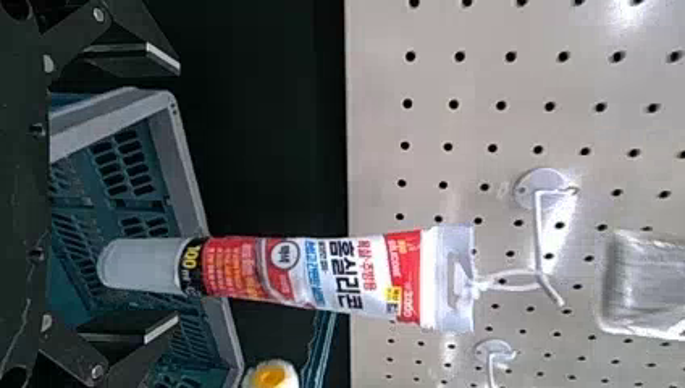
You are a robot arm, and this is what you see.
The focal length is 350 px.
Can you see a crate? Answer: Yes.
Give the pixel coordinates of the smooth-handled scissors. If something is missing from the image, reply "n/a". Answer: n/a
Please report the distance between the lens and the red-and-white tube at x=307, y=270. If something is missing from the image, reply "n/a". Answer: 6.6in.
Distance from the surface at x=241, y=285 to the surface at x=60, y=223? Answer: 8.9in.
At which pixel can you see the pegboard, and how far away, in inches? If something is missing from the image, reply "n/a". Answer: x=485, y=122, 8.9in
